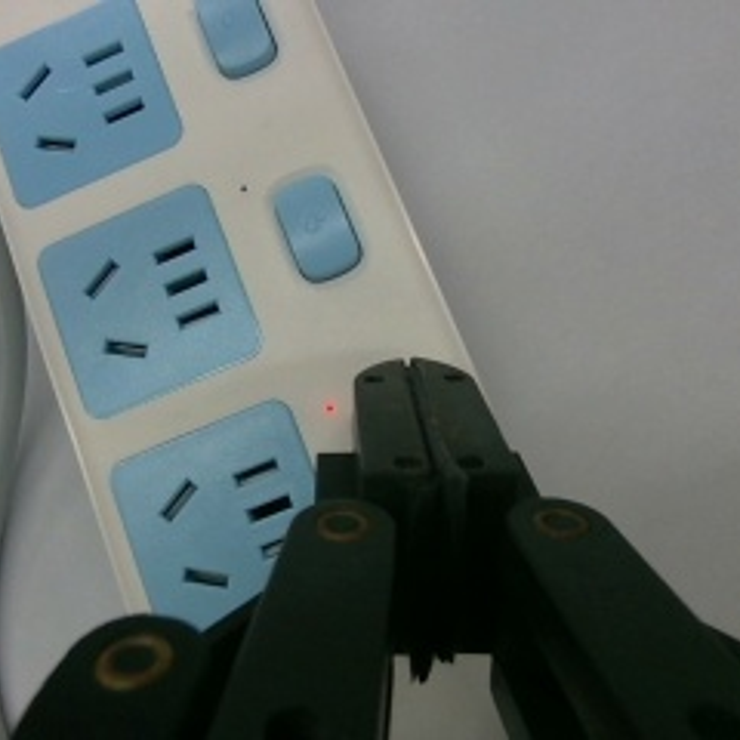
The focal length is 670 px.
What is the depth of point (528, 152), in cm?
14.9
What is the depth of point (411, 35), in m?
0.15
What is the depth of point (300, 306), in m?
0.12
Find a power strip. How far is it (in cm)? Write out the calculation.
Location: (226, 275)
Opposite edges: (37, 330), (402, 207)
Apparent size = √((402 - 37)² + (330 - 207)²) = 385 px
True size ≈ 7.0 cm
Distance from the camera = focal length · true size / apparent size = 670 · 7.0 / 385 = 12.2 cm
